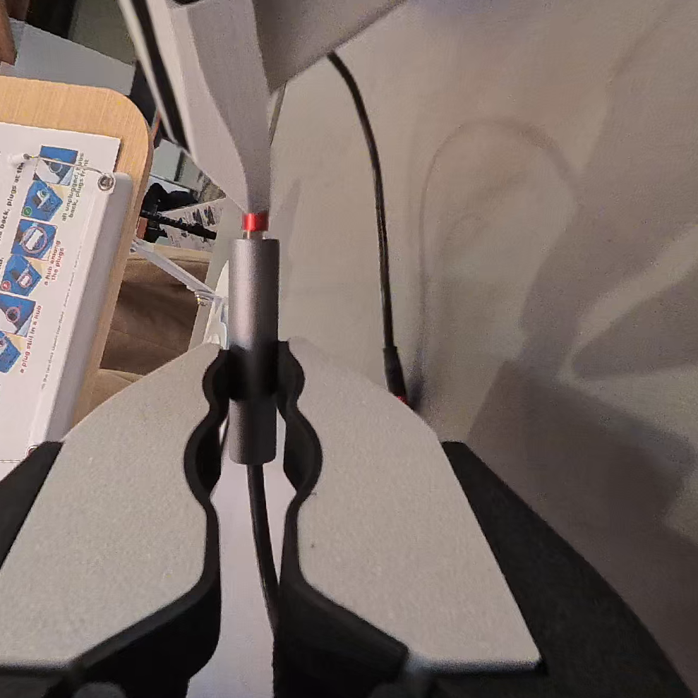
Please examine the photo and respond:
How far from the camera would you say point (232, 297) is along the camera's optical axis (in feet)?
0.416

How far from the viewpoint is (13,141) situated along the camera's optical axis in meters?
0.403

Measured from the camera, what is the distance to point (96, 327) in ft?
1.233

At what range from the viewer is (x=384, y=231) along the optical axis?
0.912 feet

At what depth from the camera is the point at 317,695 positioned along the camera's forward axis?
187 millimetres

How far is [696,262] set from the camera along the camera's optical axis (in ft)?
0.459

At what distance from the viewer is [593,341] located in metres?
0.157

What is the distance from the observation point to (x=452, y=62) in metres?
0.268

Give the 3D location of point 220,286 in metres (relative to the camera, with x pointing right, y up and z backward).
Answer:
(-0.140, 0.063, -0.588)

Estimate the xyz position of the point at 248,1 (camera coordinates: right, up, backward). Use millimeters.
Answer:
(-20, 63, -108)

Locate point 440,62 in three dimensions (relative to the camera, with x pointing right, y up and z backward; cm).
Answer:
(3.6, 12.8, -27.8)

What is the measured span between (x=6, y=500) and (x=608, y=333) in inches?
5.47

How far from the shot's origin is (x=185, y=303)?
5.349 feet
